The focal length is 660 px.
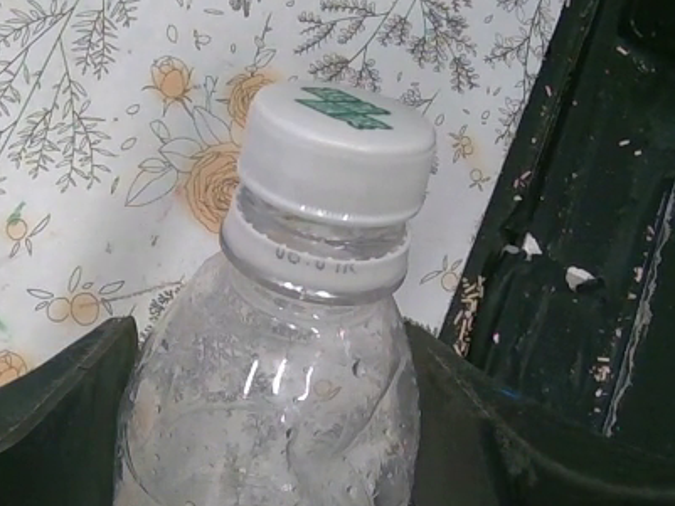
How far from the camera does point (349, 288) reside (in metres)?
0.103

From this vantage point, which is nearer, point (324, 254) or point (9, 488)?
point (9, 488)

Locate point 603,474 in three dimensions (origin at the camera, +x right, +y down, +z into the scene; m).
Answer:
(0.028, 0.023, 0.072)

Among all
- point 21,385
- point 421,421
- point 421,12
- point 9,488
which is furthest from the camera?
point 421,12

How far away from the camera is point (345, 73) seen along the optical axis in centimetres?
30.4

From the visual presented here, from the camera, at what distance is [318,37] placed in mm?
303

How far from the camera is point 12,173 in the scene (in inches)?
10.04

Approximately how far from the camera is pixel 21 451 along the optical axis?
3.15 inches

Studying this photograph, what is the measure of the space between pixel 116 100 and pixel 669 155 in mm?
269

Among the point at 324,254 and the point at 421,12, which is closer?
the point at 324,254

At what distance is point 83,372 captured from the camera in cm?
10.7

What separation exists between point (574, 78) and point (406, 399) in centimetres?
27.3

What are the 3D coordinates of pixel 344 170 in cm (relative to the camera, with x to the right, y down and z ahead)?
(0.1, -1.2, 9.4)

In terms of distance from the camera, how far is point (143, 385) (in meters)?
0.115

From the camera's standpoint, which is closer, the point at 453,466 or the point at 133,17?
the point at 453,466

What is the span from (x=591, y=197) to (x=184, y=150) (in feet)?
0.642

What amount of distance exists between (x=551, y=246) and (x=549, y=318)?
0.034m

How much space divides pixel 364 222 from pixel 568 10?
0.974ft

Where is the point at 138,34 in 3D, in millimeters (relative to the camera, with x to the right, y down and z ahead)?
(-86, -95, 280)

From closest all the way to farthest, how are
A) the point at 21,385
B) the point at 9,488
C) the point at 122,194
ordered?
the point at 9,488
the point at 21,385
the point at 122,194

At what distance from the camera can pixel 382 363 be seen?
11.3cm

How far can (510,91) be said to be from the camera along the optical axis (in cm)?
32.5

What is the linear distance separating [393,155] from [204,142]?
19.8 cm
